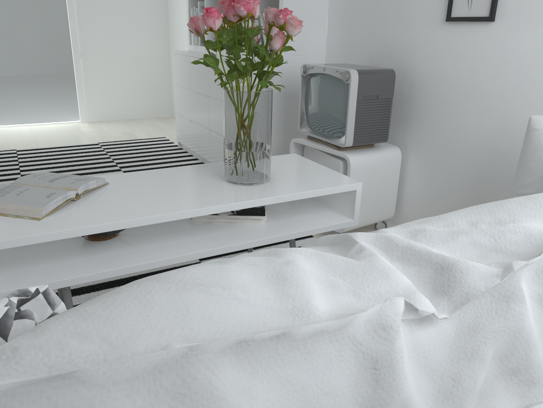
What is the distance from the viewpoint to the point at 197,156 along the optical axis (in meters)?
3.90

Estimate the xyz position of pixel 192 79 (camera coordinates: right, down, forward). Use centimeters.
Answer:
(-61, -96, 363)

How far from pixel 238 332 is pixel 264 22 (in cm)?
155

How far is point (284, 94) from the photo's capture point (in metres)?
2.78

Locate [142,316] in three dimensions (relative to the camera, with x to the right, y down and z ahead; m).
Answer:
(-0.06, 0.05, 0.21)

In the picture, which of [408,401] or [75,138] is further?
[75,138]

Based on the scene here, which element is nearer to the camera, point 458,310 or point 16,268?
point 458,310

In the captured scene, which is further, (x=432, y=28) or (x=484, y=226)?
(x=432, y=28)

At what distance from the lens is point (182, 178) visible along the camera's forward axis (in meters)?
1.63

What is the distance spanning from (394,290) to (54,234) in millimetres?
1080

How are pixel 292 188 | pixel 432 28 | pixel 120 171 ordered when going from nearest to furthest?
pixel 292 188 → pixel 432 28 → pixel 120 171

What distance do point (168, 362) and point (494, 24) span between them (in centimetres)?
204

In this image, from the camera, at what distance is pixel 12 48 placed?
30.8 feet

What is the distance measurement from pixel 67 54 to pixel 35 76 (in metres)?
0.81

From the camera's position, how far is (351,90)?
2069mm

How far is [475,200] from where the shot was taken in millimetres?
2044

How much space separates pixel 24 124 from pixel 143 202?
14.2 feet

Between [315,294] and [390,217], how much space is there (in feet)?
7.36

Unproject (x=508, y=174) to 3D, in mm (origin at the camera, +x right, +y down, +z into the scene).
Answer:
(952, -118, 1891)

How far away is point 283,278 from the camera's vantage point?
28 centimetres

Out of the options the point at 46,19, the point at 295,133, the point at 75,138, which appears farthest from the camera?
the point at 46,19

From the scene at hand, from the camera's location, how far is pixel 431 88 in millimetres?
2170

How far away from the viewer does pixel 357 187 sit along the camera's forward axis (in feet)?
5.36
